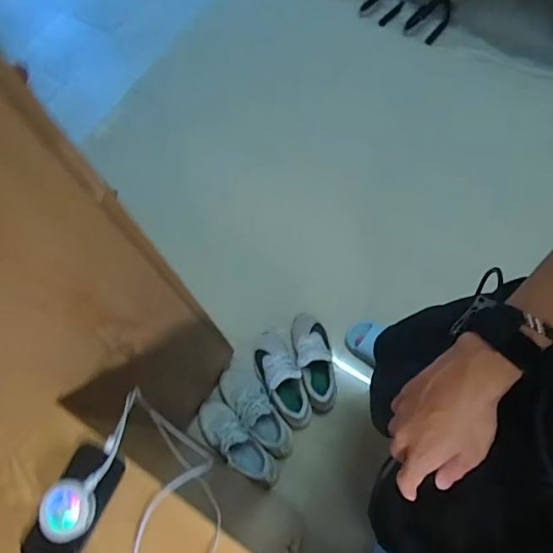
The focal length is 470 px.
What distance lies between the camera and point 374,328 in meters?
1.331

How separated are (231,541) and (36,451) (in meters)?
0.277

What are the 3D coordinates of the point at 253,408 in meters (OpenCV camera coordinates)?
(-0.060, 0.343, 1.220)

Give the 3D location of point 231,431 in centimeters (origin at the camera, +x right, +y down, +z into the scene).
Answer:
(-11.5, 39.3, 119.2)

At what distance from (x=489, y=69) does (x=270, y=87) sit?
0.821m

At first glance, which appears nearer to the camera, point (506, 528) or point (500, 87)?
point (506, 528)

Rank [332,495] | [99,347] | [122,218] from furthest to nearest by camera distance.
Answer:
[332,495], [99,347], [122,218]

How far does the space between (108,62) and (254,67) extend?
2.213 ft

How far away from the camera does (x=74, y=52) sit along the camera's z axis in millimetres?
2036

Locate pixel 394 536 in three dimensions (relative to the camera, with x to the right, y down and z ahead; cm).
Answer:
(17.1, 37.7, 68.2)

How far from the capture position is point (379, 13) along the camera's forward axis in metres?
1.773

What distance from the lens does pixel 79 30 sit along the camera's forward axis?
203.4 cm

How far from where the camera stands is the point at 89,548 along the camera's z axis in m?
0.562

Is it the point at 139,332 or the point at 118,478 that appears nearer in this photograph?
the point at 118,478

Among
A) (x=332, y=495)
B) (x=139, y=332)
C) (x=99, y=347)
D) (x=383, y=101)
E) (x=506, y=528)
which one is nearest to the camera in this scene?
(x=506, y=528)

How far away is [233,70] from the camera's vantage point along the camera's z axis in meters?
1.848

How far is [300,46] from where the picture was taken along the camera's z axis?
1.845 metres

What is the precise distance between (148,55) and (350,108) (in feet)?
3.007

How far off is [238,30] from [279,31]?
0.163m

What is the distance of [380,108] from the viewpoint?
1912mm

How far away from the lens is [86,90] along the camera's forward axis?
2.044m

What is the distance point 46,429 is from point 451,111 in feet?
5.871

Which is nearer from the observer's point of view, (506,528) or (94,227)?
(506,528)
